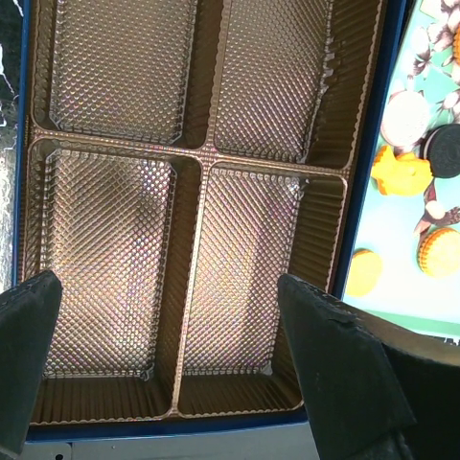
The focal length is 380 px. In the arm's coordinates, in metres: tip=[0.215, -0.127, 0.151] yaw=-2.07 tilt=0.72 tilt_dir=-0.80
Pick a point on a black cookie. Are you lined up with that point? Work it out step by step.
Black cookie: at (449, 144)
Going straight down, the gripper lands at: (130, 229)
Error right in the picture: about 0.272 m
Error up in the picture: about 0.065 m
Picture right, in the arm's axes = (cos(yaw), sin(yaw)) = (cos(-2.07), sin(-2.07)) = (-0.479, -0.878)
Picture up, in the arm's axes = (-sin(yaw), cos(yaw)) = (0.878, -0.479)
Move = error right * picture right + error up * picture up = 0.272 * (-0.479, -0.878) + 0.065 * (0.878, -0.479) = (-0.073, -0.270) m
New position = tip + move = (0.215, -0.127) + (-0.073, -0.270) = (0.142, -0.397) m
Length of the move = sqrt((-0.073)^2 + (-0.270)^2) = 0.280 m
Lined up (within 0.02 m)? 0.280 >= 0.02, so no
